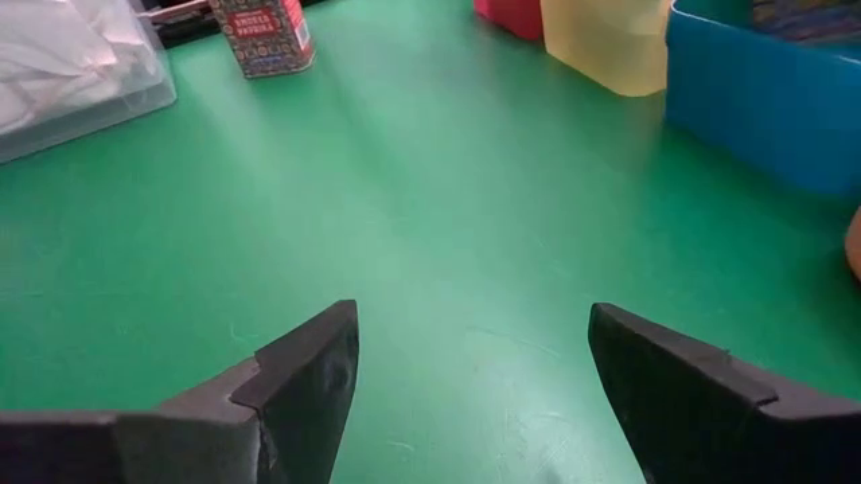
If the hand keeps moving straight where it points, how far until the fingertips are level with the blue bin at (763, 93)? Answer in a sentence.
Projected onto the approach axis, the distance from the fingertips to the blue bin comes to 12.4 centimeters.

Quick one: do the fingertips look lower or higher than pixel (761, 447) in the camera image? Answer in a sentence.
In the camera image, the fingertips appear higher than pixel (761, 447).

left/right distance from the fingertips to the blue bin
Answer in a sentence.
The TCP must translate sideways to align with the blue bin, by 14.6 centimeters right.

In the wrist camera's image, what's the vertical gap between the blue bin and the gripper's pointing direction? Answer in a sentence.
Relative to where the jaws point in the wrist view, the blue bin is 5.1 centimeters up.

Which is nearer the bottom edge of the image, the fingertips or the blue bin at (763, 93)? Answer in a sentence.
The fingertips are closer to the bottom edge than the blue bin at (763, 93).

